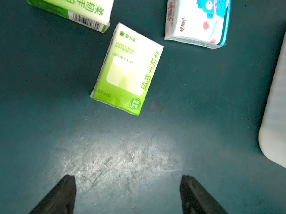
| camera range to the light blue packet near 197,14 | 16.6 cm |
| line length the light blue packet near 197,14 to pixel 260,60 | 14.3 cm |
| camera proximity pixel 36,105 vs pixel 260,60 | pixel 36,105 |
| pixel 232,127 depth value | 24.4 cm |
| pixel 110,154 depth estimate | 18.1 cm |
